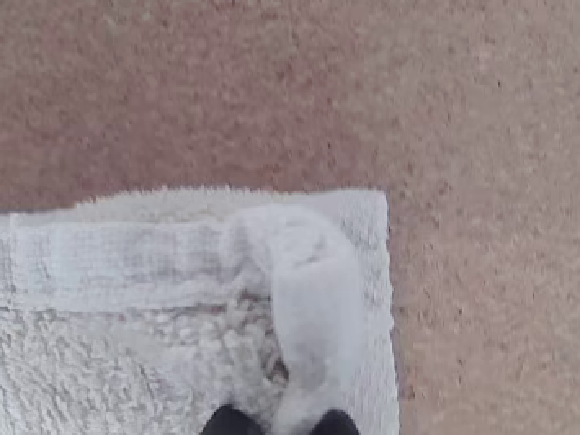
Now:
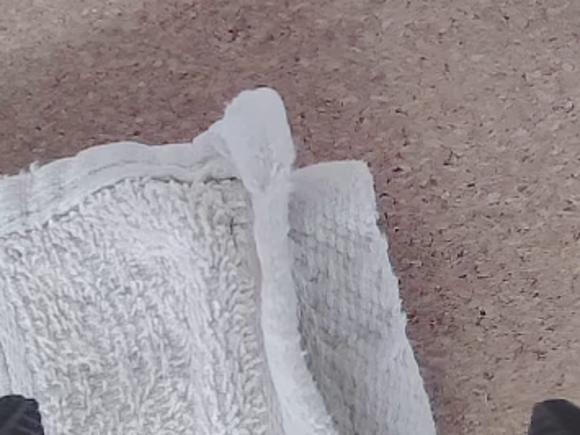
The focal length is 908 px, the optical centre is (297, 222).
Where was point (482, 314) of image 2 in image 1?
[460, 312]
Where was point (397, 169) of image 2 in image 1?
[402, 194]
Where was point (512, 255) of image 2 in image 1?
[487, 268]
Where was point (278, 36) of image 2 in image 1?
[316, 80]
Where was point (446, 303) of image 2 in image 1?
[432, 302]
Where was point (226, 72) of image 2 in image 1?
[272, 105]
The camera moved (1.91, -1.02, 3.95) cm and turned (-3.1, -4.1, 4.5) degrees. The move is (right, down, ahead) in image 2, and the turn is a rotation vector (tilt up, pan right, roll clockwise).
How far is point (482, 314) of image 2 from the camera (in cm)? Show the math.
Same point in image 1: (460, 312)
Lens distortion: small
Corrected for the turn = (460, 312) rotated by (3.1, 4.1, -4.5) degrees = (532, 248)
Disparity in y = 248 - 314 = -66 px
Pixels from centre = 248 - 222 = 26 px
Depth = (focal length * move down - pixels from centre * move ahead) / disparity = (908 * (-1.02) - 26 * 3.95) / (-66) = (-926.16 - 102.7) / (-66) = -1028.86 / (-66) = 15.6 cm
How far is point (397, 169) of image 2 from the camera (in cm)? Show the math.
Same point in image 1: (402, 194)
Lens distortion: small
Corrected for the turn = (402, 194) rotated by (3.1, 4.1, -4.5) degrees = (464, 133)
Disparity in x = 464 - 397 = 67 px
Pixels from centre = 464 - 297 = 167 px
Depth = (focal length * move right - pixels from centre * move ahead) / disparity = (908 * 1.91 - 167 * 3.95) / 67 = (1734.28 - 659.65) / 67 = 1074.63 / 67 = 16.0 cm
